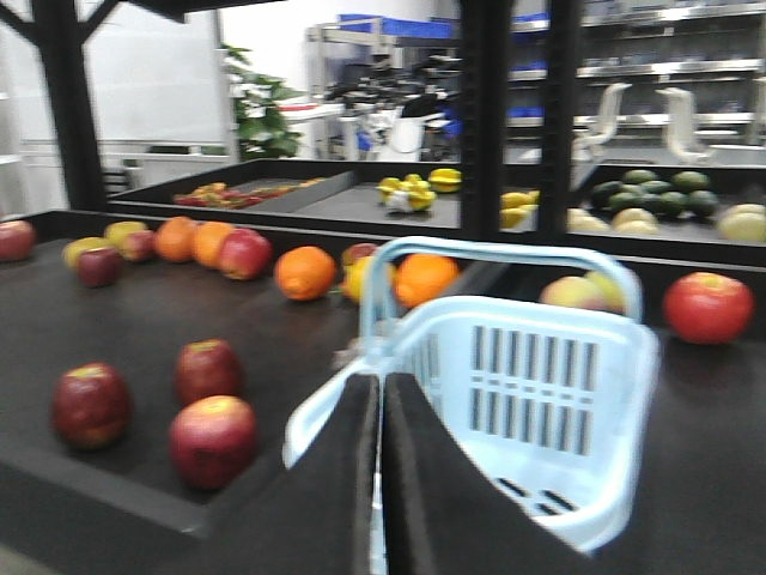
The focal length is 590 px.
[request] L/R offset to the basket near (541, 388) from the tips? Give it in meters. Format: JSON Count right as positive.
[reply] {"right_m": 0.149}
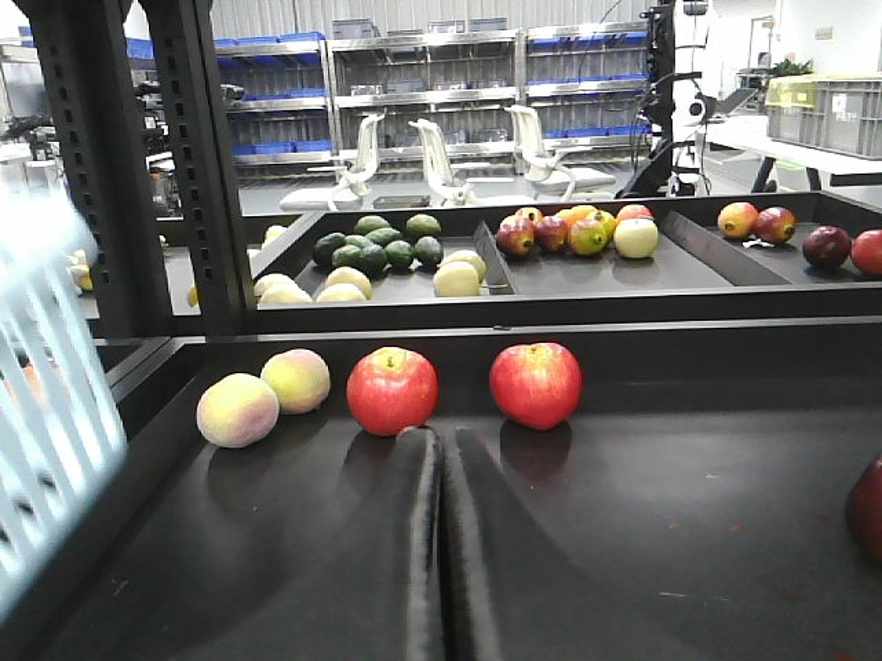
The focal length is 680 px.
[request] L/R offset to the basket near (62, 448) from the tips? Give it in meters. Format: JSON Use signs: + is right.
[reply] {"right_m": -0.192}
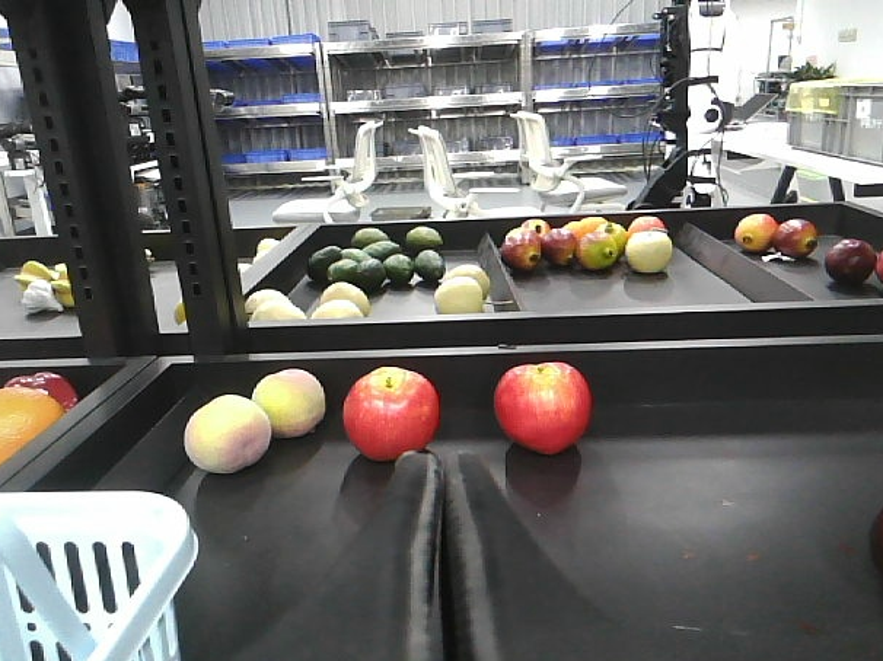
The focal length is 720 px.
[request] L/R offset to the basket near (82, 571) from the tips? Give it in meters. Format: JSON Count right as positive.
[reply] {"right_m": -0.198}
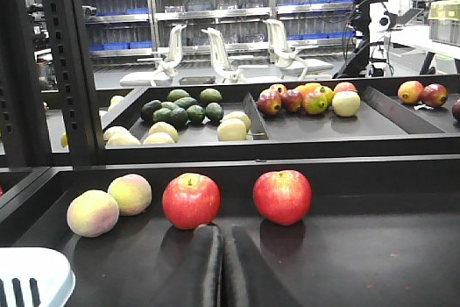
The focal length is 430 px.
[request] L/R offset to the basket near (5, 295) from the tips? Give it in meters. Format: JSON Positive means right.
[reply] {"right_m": -0.198}
